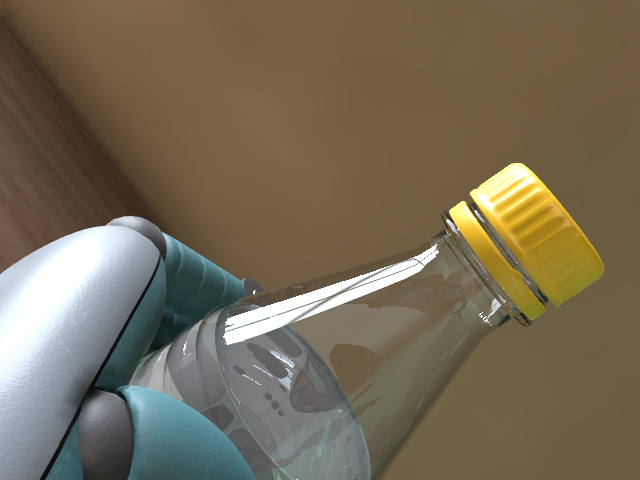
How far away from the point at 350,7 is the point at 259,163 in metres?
0.148

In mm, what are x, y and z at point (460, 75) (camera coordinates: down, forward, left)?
(-132, 473, -113)

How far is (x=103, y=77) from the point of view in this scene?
0.517 metres

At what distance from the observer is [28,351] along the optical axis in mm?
89

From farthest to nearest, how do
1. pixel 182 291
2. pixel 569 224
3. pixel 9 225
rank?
pixel 9 225, pixel 182 291, pixel 569 224

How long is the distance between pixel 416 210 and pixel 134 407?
0.420 metres

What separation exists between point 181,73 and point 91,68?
83mm

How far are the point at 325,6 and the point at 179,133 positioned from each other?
164mm

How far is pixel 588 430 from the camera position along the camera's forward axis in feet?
1.662

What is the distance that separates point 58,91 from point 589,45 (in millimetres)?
448

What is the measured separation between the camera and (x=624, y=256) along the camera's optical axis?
1.569 ft

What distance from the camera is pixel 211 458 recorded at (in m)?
0.099

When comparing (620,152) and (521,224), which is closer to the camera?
(521,224)

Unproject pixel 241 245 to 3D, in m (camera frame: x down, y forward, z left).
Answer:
(0.005, 0.524, 0.070)

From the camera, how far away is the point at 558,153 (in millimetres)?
472

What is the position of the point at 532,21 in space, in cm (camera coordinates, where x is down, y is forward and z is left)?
(-17.1, 45.9, -16.6)

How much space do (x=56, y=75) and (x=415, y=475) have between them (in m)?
0.484

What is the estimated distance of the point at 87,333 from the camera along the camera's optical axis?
98 millimetres

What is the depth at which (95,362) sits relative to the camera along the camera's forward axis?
0.096 metres

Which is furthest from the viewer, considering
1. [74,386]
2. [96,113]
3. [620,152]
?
[96,113]

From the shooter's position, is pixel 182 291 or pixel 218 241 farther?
pixel 218 241

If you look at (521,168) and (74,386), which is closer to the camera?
(74,386)

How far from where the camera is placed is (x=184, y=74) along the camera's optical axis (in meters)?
0.506
